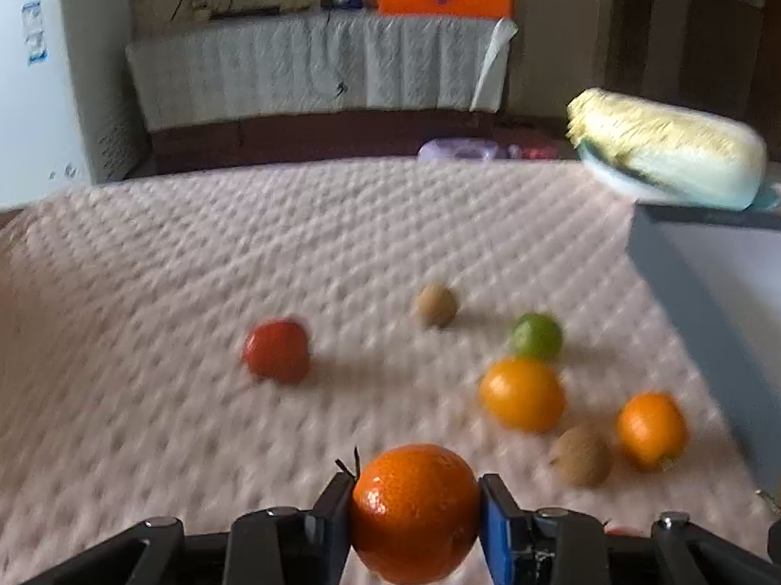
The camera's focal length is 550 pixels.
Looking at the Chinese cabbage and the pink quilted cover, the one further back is the Chinese cabbage.
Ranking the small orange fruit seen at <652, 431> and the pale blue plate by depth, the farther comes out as the pale blue plate.
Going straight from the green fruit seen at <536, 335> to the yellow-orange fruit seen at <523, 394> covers 1.9 in.
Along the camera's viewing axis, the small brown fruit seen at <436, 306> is 11.8 in out.
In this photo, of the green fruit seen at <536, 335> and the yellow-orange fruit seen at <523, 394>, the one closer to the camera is the yellow-orange fruit.
